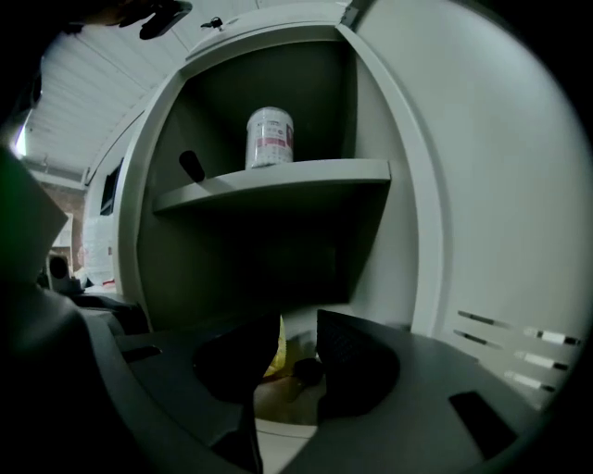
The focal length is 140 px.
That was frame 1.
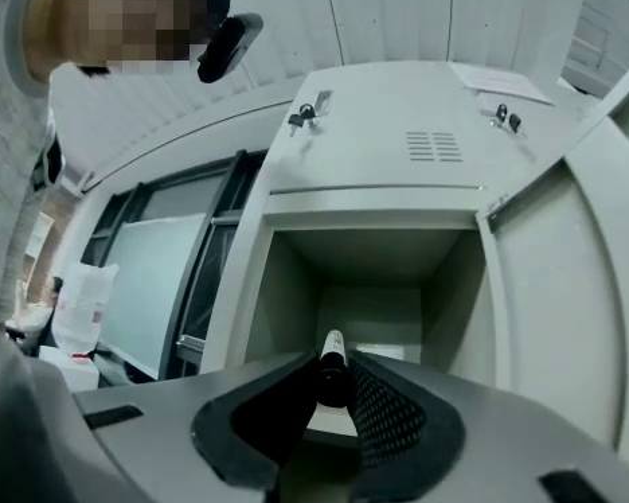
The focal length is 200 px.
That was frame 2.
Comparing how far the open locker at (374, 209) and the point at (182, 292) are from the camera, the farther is the point at (182, 292).
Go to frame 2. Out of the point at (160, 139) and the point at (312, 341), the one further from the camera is the point at (160, 139).
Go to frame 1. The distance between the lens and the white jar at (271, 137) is 0.117 meters.
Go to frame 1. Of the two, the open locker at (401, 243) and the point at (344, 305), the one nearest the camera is the open locker at (401, 243).
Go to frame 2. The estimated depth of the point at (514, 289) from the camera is 0.126 meters.
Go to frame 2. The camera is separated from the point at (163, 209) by 1.784 meters.
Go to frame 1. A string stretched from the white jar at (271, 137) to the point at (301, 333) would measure 0.258 meters.
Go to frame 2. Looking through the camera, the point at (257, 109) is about 1.349 meters away.
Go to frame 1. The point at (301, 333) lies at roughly 0.193 meters from the camera.
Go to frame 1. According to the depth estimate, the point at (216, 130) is 0.257 meters from the camera.
